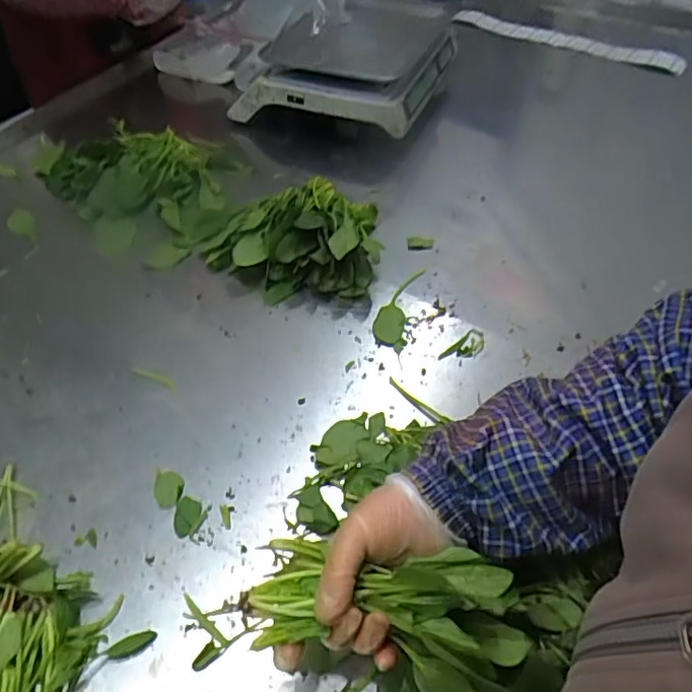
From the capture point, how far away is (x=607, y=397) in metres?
0.39

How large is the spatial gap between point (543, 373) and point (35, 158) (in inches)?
31.33

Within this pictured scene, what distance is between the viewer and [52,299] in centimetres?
70.1

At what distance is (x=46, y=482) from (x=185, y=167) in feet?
1.60

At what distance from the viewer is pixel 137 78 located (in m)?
1.11

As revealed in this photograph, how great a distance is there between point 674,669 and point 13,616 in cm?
43.5

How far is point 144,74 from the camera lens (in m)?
1.10

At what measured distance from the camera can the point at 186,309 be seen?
0.70m

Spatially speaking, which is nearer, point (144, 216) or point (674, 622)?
point (674, 622)

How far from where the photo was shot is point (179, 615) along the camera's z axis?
461mm

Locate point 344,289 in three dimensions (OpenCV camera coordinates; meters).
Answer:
(-0.002, -0.067, 0.696)

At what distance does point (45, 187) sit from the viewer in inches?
33.98

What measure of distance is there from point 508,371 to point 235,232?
1.228ft

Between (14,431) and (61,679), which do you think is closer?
(61,679)

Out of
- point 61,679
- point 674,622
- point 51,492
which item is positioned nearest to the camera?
point 674,622

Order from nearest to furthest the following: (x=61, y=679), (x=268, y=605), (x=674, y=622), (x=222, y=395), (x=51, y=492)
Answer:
1. (x=674, y=622)
2. (x=268, y=605)
3. (x=61, y=679)
4. (x=51, y=492)
5. (x=222, y=395)

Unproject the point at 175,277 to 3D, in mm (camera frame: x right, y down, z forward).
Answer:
(-214, -86, 734)

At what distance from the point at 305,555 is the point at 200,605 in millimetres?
137

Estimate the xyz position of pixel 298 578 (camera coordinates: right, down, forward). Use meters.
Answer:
(-0.030, 0.150, 0.378)

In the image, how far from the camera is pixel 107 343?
65.9cm

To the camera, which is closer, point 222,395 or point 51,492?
point 51,492

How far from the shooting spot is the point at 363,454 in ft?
1.82

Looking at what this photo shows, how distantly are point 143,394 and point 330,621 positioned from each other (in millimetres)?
346
